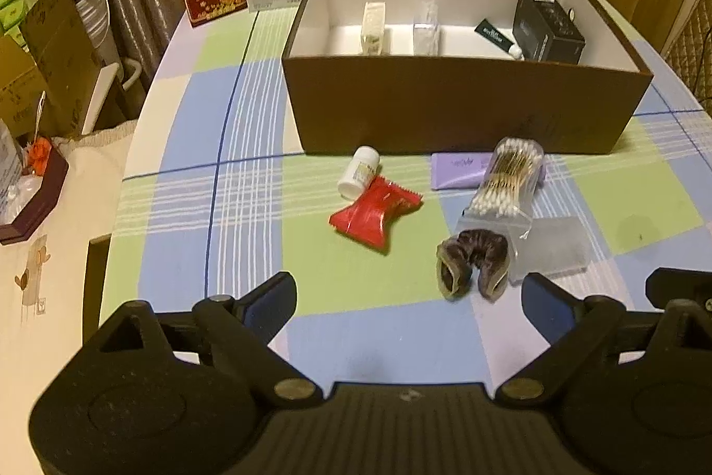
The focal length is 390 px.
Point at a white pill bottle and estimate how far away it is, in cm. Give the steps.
Pixel: (358, 171)
Edges: (344, 198), (375, 150)
Size in pixels = √((375 - 344)² + (198 - 150)²) = 57 px
Actual size ≈ 5.3 cm
Depth = focal length · actual size / size in pixels = 390 · 5.3 / 57 = 36.3 cm
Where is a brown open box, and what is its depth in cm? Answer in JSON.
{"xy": [464, 105], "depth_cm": 34.1}
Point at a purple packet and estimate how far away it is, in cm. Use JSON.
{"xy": [460, 171], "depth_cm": 37.1}
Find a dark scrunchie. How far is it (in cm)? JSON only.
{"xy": [471, 261], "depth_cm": 29.3}
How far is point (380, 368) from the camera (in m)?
0.265
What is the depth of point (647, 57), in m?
0.535
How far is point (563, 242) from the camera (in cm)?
30.4
